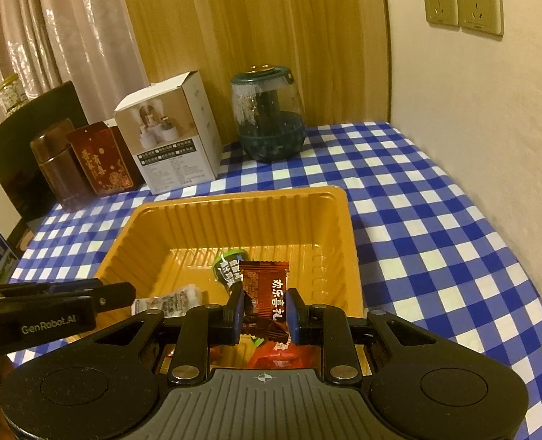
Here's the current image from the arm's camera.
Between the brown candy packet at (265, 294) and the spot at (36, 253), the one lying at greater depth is the spot at (36, 253).
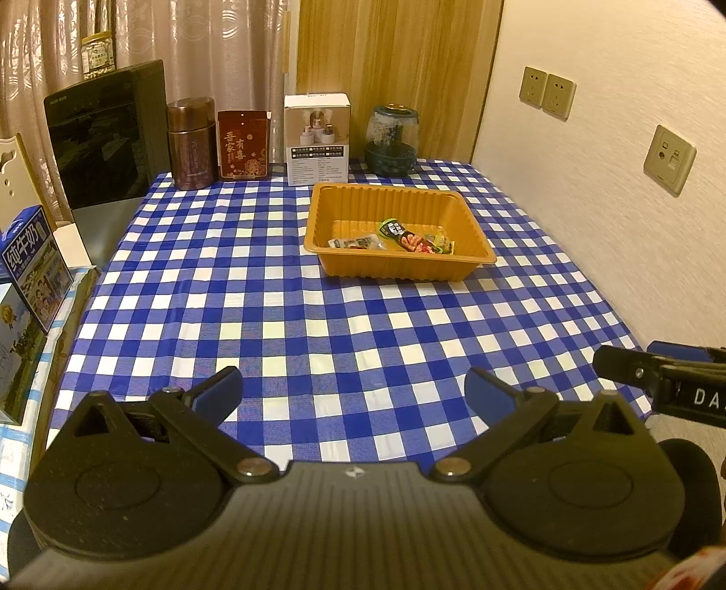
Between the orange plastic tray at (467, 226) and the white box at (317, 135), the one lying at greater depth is the white box.
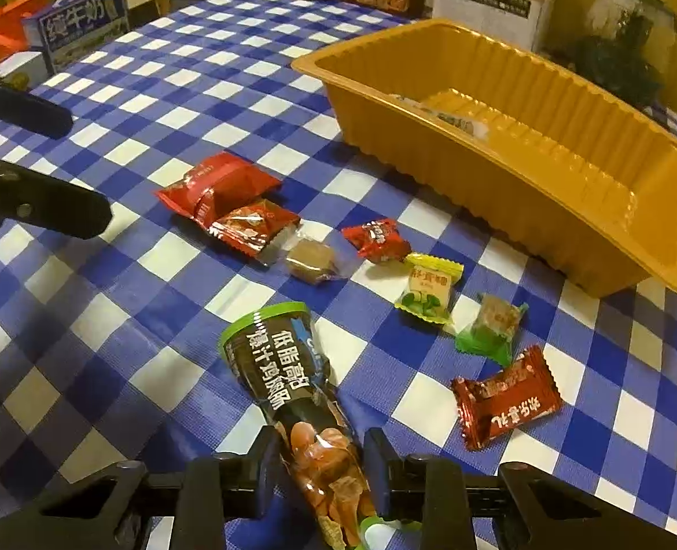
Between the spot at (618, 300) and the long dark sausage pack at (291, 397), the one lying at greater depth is the spot at (618, 300).
